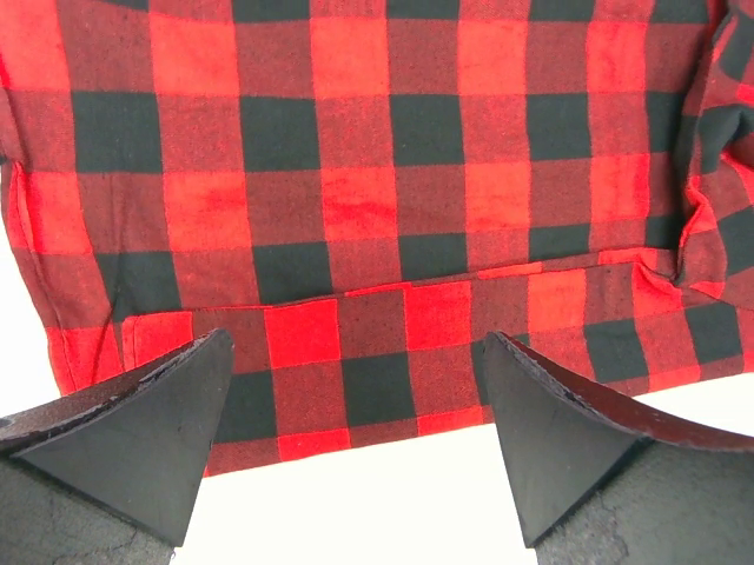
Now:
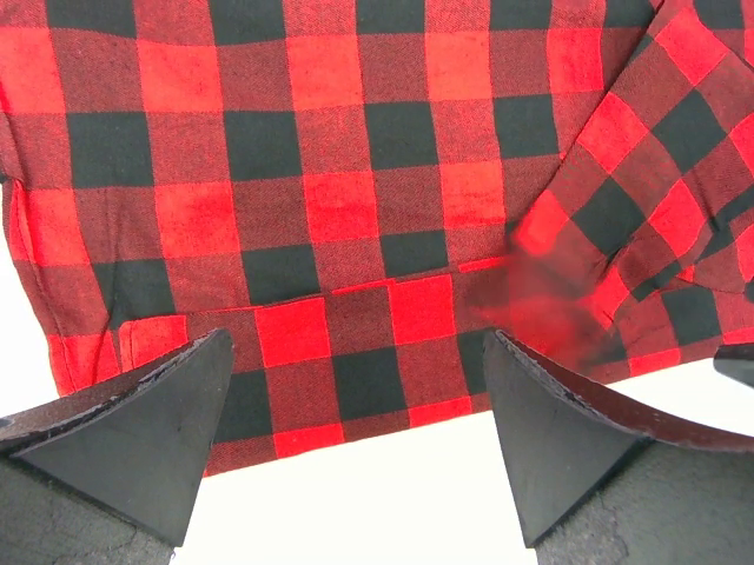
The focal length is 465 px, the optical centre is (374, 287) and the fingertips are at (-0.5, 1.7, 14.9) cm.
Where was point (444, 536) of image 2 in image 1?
[447, 542]
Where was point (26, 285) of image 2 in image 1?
[25, 274]
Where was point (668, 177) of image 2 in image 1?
[704, 189]
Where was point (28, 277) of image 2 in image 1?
[27, 266]
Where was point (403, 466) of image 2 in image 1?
[409, 473]
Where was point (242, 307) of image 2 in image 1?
[250, 306]
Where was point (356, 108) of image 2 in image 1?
[380, 99]
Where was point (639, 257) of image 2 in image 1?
[665, 271]
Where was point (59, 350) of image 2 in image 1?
[59, 343]
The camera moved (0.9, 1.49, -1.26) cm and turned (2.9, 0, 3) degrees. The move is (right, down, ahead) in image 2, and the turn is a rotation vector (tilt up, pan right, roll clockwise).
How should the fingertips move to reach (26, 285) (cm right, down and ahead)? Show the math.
Same point in image 1: (25, 274)
Lens distortion: small
Without the rotation = (25, 274) rotated by (-2.9, 0, -3) degrees = (25, 316)
Parallax in y = 316 − 285 = 31 px
Pixels from centre = 316 − 287 = 29 px
Depth = (focal length × move down − pixels from centre × move ahead) ÷ parallax = (465 × 1.49 − 29 × (-1.26)) ÷ 31 = (692.85 − (-36.54)) ÷ 31 = 729.39 ÷ 31 = 23.5 cm
Right of the camera ≈ -17.9 cm
Down from the camera ≈ -0.1 cm
From the fingertips = (right, down, depth) − fingertips = (-17.9, -0.1, 23.5) − (-0.5, 1.7, 14.9) = (-17.4, -1.8, 8.6) cm
Between the fingers? no
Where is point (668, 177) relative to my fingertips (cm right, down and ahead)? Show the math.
Same point in image 1: (704, 189)
Lens distortion: small
Without the rotation = (704, 189) rotated by (-2.9, 0, -3) degrees = (696, 196)
Parallax in x = 696 − 668 = 28 px
Pixels from centre = 696 − 374 = 322 px
Depth = (focal length × move right − pixels from centre × move ahead) ÷ parallax = (465 × 0.9 − 322 × (-1.26)) ÷ 28 = (418.5 − (-405.72)) ÷ 28 = 824.22 ÷ 28 = 29.4 cm
Right of the camera ≈ 18.9 cm
Down from the camera ≈ -7.1 cm
From the fingertips = (right, down, depth) − fingertips = (18.9, -7.1, 29.4) − (-0.5, 1.7, 14.9) = (19.4, -8.8, 14.5) cm
Between the fingers? no
